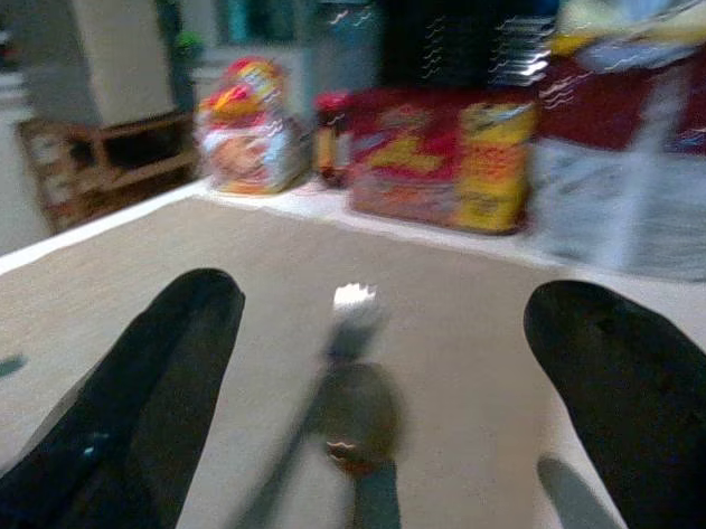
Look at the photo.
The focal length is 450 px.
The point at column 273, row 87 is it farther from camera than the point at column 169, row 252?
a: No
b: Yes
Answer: b
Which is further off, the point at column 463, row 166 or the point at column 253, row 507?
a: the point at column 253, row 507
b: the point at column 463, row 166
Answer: b
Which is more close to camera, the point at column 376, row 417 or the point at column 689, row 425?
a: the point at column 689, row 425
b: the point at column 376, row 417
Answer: a
